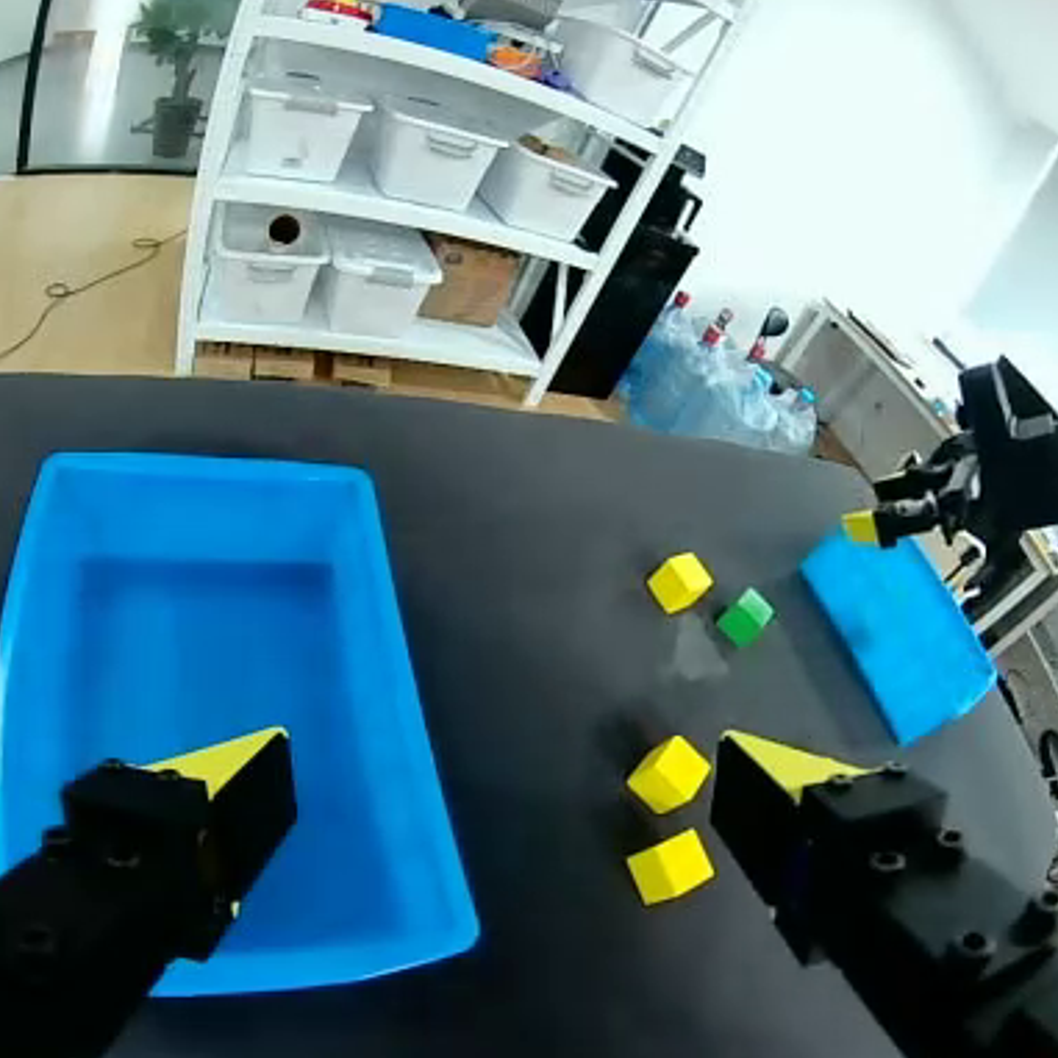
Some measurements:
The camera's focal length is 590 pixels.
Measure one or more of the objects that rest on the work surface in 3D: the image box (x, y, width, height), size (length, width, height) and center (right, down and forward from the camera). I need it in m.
1. yellow cube: [628, 830, 86, 75], [0.032, 0.029, 0.031], [0.075, 0.182, 0.269] m

